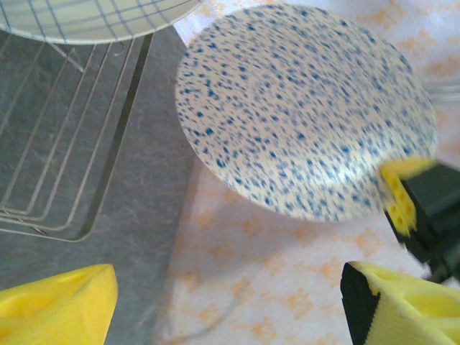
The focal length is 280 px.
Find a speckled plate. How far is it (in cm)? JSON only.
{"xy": [296, 100], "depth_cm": 27.7}
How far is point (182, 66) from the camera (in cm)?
27.2
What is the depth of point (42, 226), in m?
0.356
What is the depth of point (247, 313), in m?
0.601
